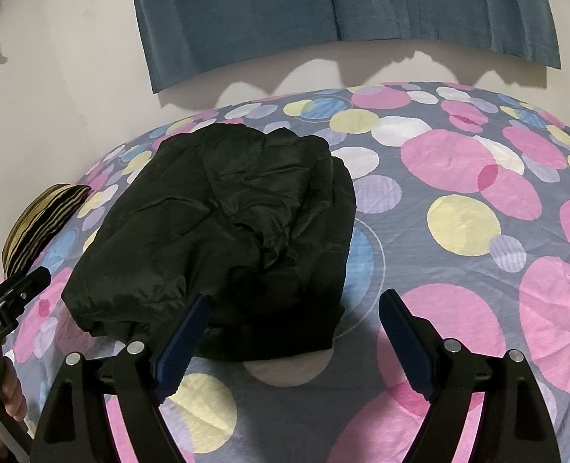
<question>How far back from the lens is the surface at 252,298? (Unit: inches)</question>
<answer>6.3 in, roughly.</answer>
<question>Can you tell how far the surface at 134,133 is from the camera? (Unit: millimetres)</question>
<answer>918 mm or so.</answer>
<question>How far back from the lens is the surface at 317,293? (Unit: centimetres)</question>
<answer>The camera is 17.9 cm from the surface at 317,293.</answer>
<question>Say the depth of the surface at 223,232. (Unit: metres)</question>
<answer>I'd estimate 0.179 m.</answer>
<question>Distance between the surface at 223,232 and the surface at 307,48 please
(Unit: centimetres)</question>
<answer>74.4 cm</answer>
